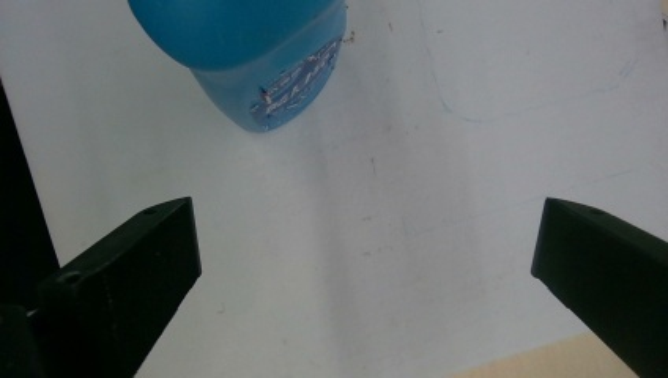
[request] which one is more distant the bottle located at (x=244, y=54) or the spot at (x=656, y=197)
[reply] spot at (x=656, y=197)
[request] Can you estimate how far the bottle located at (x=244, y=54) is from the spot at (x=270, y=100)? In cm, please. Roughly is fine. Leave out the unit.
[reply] 7
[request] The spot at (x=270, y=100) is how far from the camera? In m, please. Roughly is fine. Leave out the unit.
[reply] 0.17
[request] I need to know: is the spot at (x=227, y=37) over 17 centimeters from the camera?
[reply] No.
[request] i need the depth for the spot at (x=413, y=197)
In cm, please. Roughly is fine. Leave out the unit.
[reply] 27
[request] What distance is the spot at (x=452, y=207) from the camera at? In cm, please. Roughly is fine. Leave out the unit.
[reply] 27
